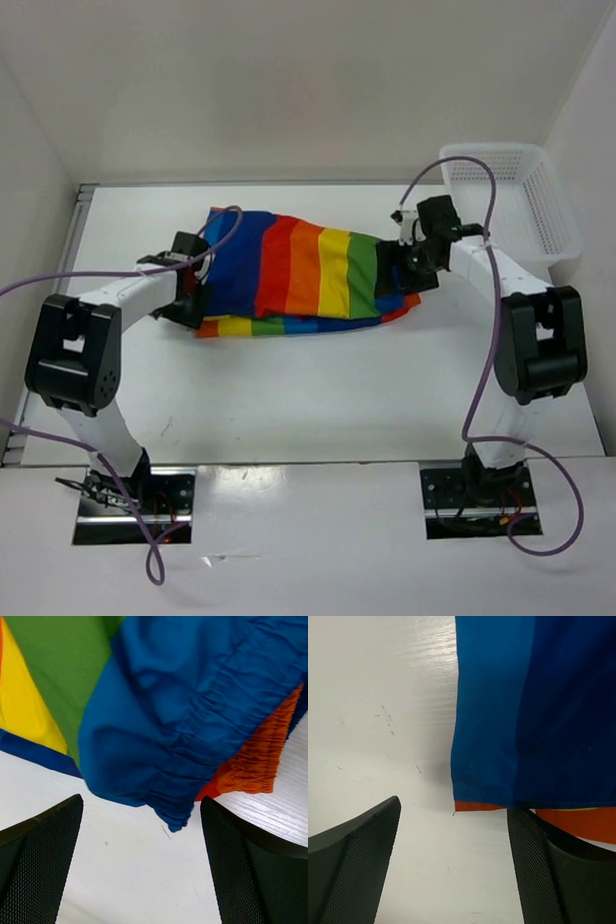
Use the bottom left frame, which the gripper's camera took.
1. Which is at less depth: the spot at pixel 152,861 or the shorts seen at 196,699?
Pretty sure it's the shorts seen at 196,699.
2. Which object has the greater depth, the spot at pixel 263,913 or the spot at pixel 37,887?
Probably the spot at pixel 37,887.
3. Given the spot at pixel 54,749 and the spot at pixel 183,631, return the one farther from the camera.
The spot at pixel 54,749, by depth.
4. Between the shorts seen at 196,699 and the spot at pixel 183,631, what's the distance, in cm?
Just about 2.2 centimetres.
5. Depth estimate for the spot at pixel 117,677, please. (in cm)
It's about 8.8 centimetres away.
6. Tell me the distance from the viewpoint to the spot at pixel 206,840. (in cm)
Somewhere near 13.5 centimetres.
